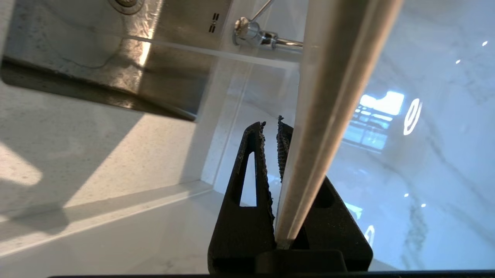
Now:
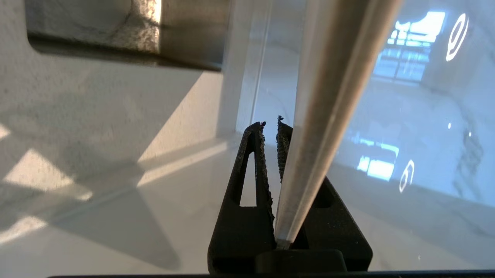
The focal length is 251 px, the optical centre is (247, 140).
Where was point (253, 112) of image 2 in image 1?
[221, 163]
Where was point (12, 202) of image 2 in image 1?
out of view
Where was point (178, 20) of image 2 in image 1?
[162, 66]
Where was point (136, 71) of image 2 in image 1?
[107, 111]
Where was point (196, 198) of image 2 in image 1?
[144, 251]
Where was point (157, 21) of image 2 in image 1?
[141, 65]
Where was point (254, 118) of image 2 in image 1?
[220, 169]
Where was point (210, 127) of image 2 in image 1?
[175, 174]
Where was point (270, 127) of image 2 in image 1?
hidden
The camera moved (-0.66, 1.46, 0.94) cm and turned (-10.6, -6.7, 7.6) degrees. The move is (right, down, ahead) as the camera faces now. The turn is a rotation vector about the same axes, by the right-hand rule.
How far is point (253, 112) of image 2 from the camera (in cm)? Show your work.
Same point in image 1: (221, 163)
Lens distortion: small
Without the rotation = (221, 163) rotated by (10.6, 6.7, -7.6) degrees = (251, 118)
Parallax in y = 118 - 112 = 6 px, too small to triangulate
Estimated depth ≈ 63.5 cm
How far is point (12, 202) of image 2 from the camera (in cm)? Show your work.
Same point in image 1: out of view, so can't triangulate
Estimated depth ≈ 26.1 cm
